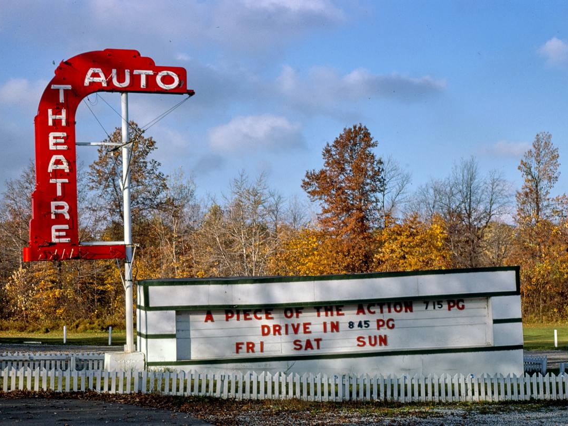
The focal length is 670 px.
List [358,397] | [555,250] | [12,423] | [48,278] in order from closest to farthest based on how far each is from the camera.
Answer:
[12,423] → [358,397] → [48,278] → [555,250]

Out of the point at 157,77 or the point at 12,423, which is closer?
the point at 12,423

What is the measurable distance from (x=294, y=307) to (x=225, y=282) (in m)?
1.81

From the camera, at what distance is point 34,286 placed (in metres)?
45.2

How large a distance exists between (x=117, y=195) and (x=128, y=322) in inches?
1248

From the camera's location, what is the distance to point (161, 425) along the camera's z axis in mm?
11267

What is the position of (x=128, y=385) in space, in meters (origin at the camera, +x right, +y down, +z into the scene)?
(-3.29, 3.63, 14.26)

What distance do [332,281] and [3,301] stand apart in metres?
40.3

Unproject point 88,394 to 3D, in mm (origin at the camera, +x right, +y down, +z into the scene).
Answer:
(-4056, 3766, 14018)

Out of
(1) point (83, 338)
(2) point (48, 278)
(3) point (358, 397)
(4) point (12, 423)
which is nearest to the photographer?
(4) point (12, 423)

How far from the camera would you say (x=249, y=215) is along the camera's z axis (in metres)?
45.7

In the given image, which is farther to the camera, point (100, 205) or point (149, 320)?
point (100, 205)

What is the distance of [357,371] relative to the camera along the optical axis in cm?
1651

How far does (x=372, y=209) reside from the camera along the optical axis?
5260cm

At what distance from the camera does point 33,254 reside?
53.6ft

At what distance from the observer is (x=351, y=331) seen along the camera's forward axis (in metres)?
16.6

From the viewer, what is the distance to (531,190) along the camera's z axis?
56.7 meters

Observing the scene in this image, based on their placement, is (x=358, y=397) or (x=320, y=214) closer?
(x=358, y=397)

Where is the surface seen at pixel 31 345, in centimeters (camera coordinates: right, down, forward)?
(-1179, 619, 3161)

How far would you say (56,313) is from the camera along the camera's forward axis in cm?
4516

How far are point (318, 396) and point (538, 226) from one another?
150 feet

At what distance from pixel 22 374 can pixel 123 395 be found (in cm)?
226

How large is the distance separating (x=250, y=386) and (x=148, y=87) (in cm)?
803
